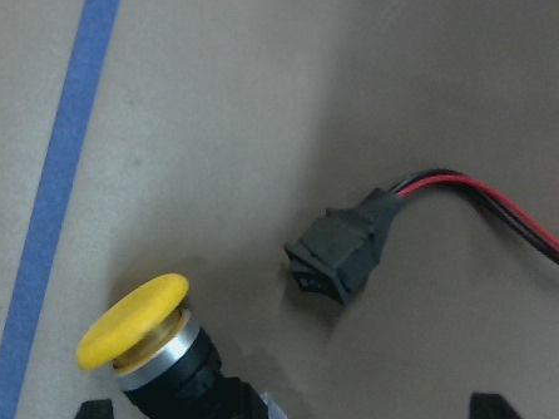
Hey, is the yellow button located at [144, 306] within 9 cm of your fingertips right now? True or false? true
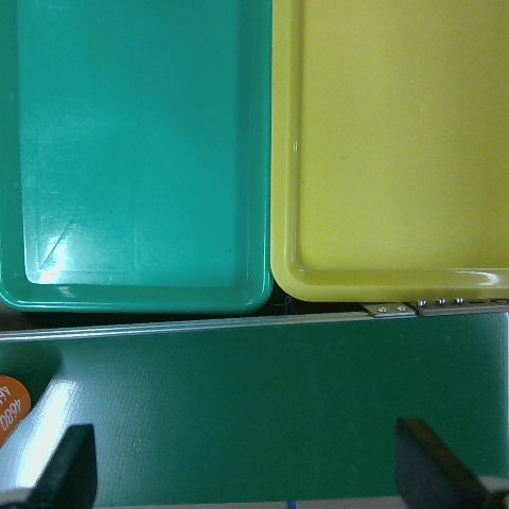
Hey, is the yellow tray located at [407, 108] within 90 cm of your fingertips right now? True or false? true
